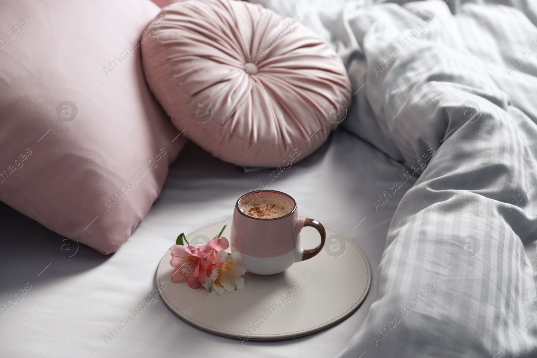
### what is distance of the coffee with foam seen at (x=267, y=207) to the camera
Approximately 0.827 meters.

### The pink ceramic mug seen at (x=271, y=237): less than 0.4 meters from camera?
no

### What is the distance between the camera and the white alstroemeria flower seen at (x=226, y=273)?
That's 0.807 meters.

### i need the depth for the pink alstroemeria flower seen at (x=195, y=261)
It's 0.822 meters away.

### Does the spot at pixel (x=247, y=283) sit beyond the 0.4 meters mark from the camera?
yes

